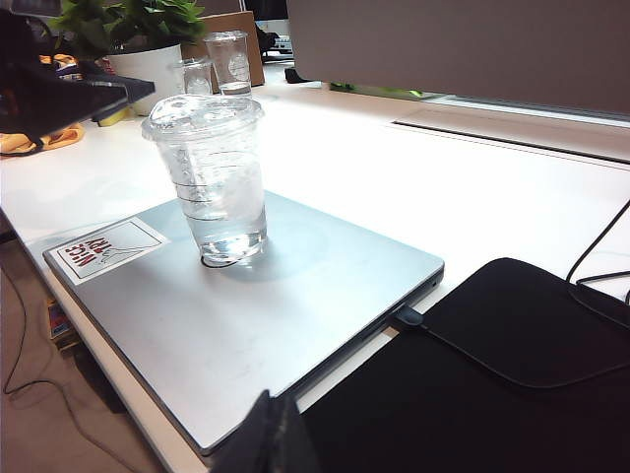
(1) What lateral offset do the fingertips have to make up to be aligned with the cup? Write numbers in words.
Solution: left eight centimetres
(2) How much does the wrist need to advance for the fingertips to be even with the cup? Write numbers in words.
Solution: twenty-five centimetres
